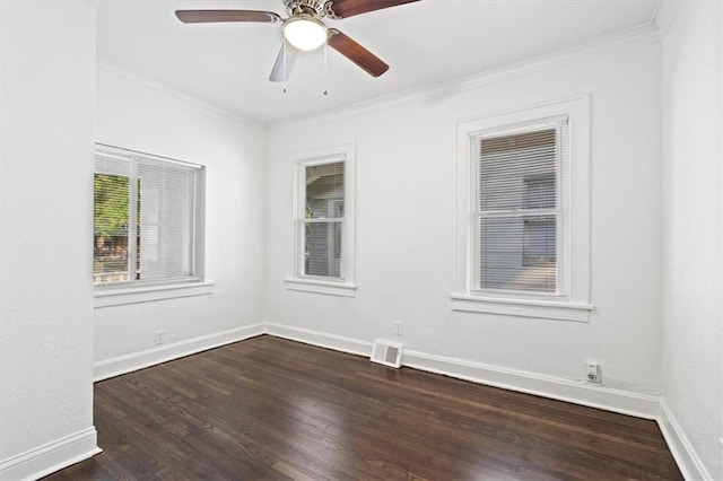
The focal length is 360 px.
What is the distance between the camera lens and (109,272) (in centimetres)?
335

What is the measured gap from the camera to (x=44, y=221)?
192cm

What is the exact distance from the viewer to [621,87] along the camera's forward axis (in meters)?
2.67

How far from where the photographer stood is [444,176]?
345cm

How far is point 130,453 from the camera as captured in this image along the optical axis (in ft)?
6.87

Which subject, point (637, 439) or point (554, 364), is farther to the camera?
point (554, 364)

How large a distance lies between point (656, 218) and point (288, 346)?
12.0ft

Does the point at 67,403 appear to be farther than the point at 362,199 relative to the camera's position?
No

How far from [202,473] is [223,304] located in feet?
8.37

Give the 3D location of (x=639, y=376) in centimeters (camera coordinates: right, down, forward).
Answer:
(200, 98, 260)

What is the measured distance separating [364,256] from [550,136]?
6.90ft

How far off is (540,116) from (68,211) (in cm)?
337

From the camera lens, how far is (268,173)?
4.82 metres

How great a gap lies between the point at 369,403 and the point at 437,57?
2834mm

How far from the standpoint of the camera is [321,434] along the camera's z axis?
91.7 inches

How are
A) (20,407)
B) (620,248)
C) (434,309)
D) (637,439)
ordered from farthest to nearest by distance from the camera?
(434,309)
(620,248)
(637,439)
(20,407)

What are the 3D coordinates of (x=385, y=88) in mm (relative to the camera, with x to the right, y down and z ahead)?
(242, -1516, 3611)

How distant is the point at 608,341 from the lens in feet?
8.91

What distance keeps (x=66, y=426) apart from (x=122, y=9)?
2.59 metres

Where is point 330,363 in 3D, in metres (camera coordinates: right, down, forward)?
(-0.32, 1.25, 3.68)

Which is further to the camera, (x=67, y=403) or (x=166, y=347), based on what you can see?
(x=166, y=347)

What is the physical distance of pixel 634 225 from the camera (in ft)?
8.64

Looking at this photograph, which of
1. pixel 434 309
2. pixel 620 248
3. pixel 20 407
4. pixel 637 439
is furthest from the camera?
pixel 434 309
